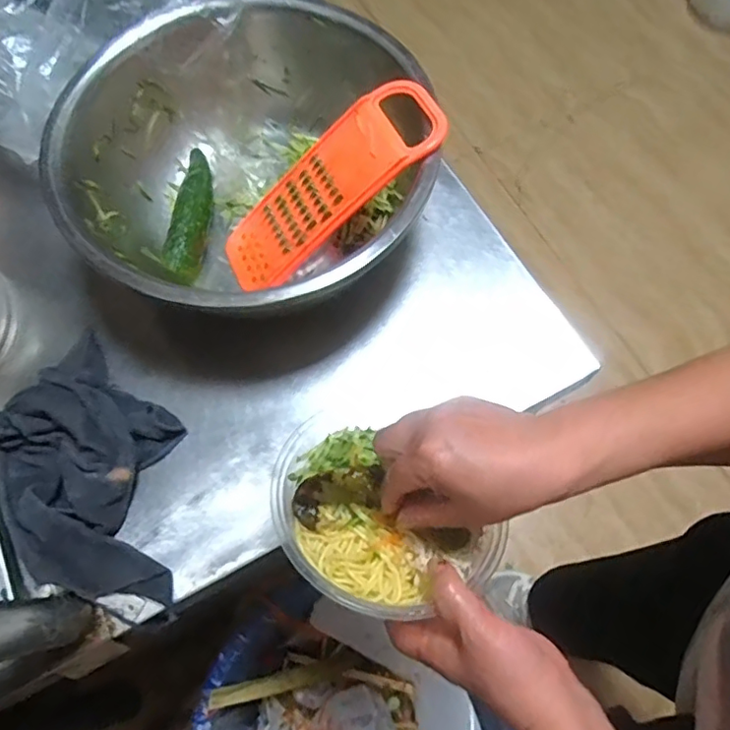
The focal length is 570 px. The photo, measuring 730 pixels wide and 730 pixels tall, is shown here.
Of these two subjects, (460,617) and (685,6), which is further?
(685,6)

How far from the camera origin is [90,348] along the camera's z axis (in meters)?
0.547

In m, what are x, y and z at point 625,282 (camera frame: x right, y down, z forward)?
(0.706, -0.223, 1.545)

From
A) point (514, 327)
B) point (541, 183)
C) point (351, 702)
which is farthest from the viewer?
point (541, 183)

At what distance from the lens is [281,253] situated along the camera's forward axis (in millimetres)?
538

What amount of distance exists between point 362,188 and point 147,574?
0.376 meters

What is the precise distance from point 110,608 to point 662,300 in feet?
4.942

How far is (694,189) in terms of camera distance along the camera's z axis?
5.788 feet

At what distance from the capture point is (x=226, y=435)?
1.697 feet

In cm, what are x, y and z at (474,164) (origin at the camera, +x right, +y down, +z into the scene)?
(32.6, -59.6, 169.5)

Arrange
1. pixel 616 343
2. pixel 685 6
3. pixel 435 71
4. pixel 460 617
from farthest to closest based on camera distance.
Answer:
pixel 685 6
pixel 435 71
pixel 616 343
pixel 460 617

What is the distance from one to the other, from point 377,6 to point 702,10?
1.177 m

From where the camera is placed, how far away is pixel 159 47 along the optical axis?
1.832ft

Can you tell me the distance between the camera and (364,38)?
1.804 ft

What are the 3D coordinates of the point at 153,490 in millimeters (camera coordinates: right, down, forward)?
(-185, 110, 500)

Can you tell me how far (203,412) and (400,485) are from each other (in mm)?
243

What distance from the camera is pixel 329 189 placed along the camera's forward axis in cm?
51.2

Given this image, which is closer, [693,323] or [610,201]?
[693,323]

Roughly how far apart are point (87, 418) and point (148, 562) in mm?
135

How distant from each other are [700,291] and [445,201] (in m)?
1.251

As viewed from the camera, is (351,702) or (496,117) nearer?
(351,702)

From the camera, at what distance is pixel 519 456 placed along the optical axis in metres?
0.332

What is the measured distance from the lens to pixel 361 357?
546 millimetres
